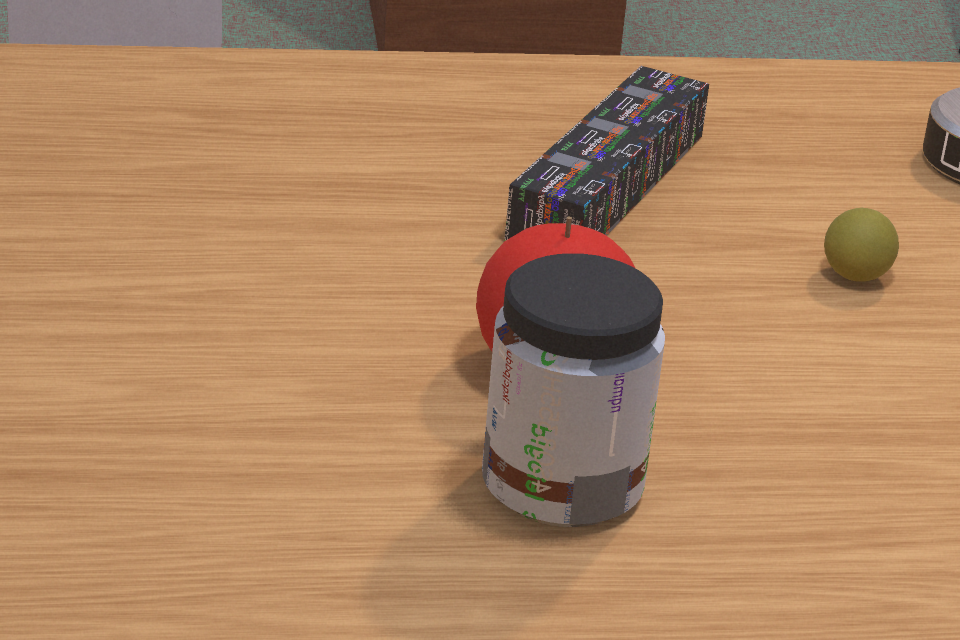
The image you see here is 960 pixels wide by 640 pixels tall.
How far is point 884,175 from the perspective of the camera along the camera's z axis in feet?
4.142

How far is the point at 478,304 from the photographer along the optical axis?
3.361 feet

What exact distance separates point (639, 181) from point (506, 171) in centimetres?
8.2

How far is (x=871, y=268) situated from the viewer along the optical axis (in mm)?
1129

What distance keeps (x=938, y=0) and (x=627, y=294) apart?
281.4cm

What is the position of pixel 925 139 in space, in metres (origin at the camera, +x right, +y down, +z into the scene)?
(0.269, -0.109, 1.279)

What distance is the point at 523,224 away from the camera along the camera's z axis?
1146 millimetres

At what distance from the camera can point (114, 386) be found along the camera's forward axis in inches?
39.75

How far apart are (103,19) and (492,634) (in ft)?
5.218

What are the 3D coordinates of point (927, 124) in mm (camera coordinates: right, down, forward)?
(270, -118, 1279)

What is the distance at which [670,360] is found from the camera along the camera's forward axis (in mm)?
1066

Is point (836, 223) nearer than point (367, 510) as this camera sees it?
No

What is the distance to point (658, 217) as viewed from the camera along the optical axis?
1196 millimetres

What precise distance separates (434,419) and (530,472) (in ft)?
0.312

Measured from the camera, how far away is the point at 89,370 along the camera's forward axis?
40.15 inches

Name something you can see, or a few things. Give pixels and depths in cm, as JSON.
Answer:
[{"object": "box", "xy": [611, 154], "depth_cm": 117.7}]

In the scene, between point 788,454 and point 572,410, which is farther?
point 788,454

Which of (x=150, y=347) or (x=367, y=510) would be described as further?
(x=150, y=347)
